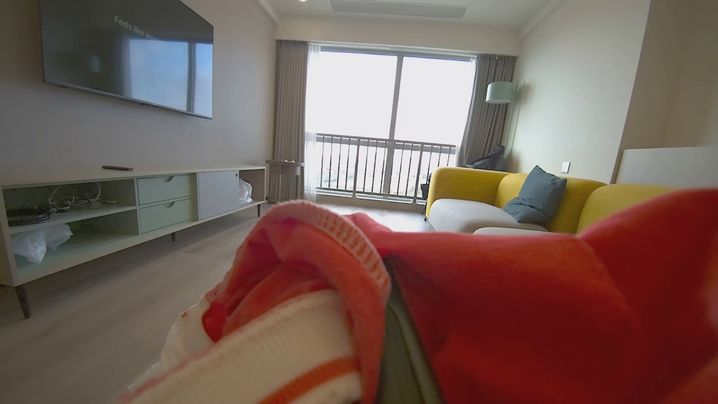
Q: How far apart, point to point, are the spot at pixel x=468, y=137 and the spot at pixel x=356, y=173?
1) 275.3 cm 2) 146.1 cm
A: 2
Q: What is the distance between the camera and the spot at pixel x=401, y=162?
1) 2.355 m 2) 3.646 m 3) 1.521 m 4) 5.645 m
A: 2
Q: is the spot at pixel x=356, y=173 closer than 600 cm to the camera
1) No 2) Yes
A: 2
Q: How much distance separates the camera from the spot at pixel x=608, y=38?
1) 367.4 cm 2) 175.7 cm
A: 2
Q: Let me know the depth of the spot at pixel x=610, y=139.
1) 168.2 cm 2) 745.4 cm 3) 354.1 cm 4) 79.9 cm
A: 1
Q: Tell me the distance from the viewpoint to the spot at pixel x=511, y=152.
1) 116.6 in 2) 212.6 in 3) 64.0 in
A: 1
